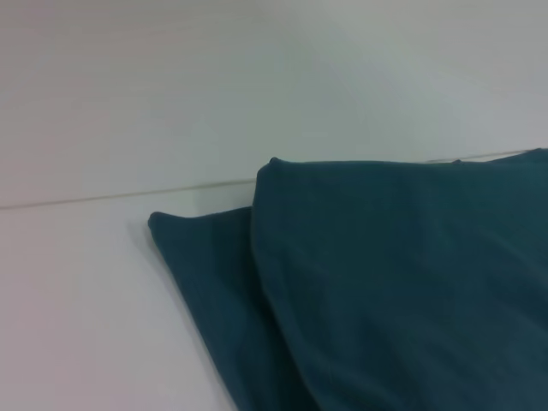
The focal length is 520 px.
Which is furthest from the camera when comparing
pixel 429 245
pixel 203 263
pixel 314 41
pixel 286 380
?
pixel 314 41

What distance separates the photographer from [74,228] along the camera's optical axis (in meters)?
0.293

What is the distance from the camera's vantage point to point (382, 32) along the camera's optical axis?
0.623 meters

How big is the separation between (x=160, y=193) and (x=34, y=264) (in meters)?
0.088

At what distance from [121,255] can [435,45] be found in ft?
1.608

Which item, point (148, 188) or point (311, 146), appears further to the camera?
point (311, 146)

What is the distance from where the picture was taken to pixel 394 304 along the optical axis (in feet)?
0.908

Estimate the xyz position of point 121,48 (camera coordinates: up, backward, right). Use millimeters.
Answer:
(144, -471, -132)

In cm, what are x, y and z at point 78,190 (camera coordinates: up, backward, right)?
(1.1, -31.7, -11.5)

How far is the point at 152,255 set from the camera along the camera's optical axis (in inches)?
11.32

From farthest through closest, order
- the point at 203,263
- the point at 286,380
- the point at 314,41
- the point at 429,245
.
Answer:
the point at 314,41, the point at 429,245, the point at 203,263, the point at 286,380

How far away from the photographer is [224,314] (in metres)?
0.256

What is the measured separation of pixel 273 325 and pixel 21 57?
0.320 metres

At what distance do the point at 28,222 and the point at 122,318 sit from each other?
0.085 metres

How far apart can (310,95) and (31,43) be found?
24.3 centimetres

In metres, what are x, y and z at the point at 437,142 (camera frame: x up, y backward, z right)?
(0.057, -0.444, 0.143)

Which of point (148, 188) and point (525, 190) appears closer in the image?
point (148, 188)

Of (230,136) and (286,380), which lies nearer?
(286,380)

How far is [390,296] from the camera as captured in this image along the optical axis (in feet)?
0.925

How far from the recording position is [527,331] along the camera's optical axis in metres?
0.285

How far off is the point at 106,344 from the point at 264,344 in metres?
0.072

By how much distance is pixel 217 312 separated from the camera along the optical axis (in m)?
0.256

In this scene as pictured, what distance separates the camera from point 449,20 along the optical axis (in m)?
0.706
